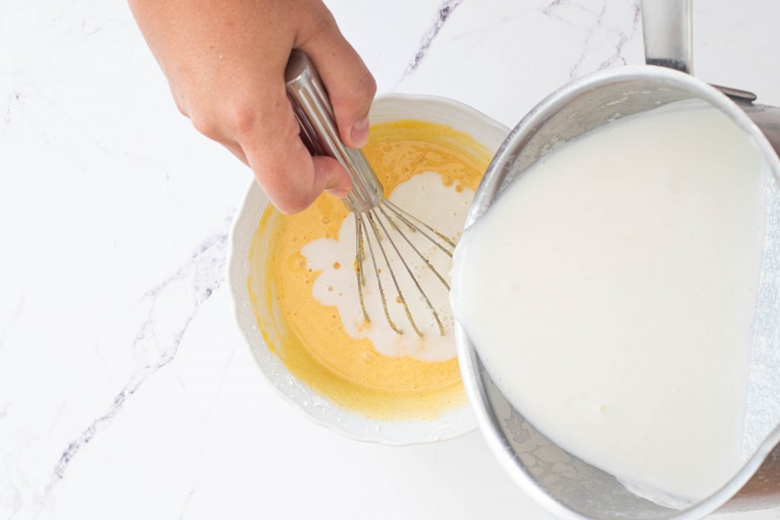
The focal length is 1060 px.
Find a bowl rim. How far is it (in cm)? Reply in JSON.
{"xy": [285, 395], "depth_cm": 56.0}
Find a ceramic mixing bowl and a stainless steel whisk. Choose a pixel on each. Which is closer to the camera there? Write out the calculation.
Ceramic mixing bowl: pixel (270, 316), depth ≈ 60.5 cm
Stainless steel whisk: pixel (362, 192), depth ≈ 54.8 cm
Depths: 54.8 < 60.5
Closer to the camera: stainless steel whisk
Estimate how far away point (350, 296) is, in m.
0.607
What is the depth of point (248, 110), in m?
0.452
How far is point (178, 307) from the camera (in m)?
0.614
